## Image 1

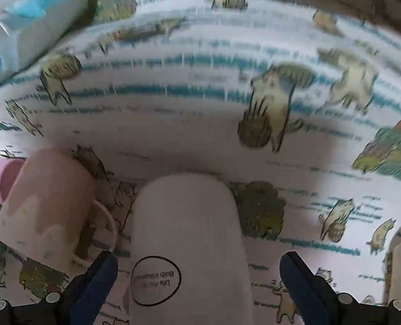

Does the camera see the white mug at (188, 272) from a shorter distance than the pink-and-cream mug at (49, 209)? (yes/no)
yes
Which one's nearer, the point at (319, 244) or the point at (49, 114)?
The point at (49, 114) is the nearer one.
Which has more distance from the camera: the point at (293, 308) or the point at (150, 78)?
The point at (293, 308), by depth.
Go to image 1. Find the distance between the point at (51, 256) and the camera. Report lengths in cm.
Somewhere near 12.1 cm.
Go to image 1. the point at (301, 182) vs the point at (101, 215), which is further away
The point at (101, 215) is the more distant one.
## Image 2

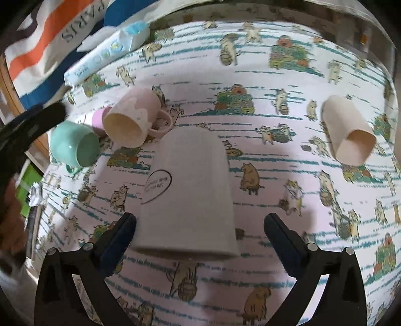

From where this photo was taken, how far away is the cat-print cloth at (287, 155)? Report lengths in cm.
The camera is 18.6 cm from the cat-print cloth at (287, 155).
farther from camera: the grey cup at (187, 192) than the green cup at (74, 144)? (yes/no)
no
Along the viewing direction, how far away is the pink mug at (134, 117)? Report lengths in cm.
About 20.4 cm from the camera.
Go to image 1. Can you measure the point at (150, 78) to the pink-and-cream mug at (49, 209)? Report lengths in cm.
Close to 11.9 cm.
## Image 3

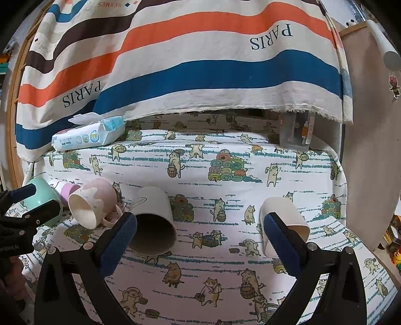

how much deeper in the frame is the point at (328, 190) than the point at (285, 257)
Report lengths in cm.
The point at (328, 190) is farther by 22.2 cm.
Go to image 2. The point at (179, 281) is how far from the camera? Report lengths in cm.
The point at (179, 281) sits about 12.2 cm away.
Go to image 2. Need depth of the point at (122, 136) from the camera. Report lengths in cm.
The point at (122, 136) sits about 25.5 cm away.
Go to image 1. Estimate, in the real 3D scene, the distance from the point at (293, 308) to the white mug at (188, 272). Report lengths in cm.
My estimate is 11.5 cm.
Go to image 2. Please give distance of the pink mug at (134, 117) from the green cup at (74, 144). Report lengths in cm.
About 13.3 cm apart.
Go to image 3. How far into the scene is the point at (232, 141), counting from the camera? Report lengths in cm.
Looks like 34.3 cm.
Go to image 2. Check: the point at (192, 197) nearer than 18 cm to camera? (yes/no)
yes
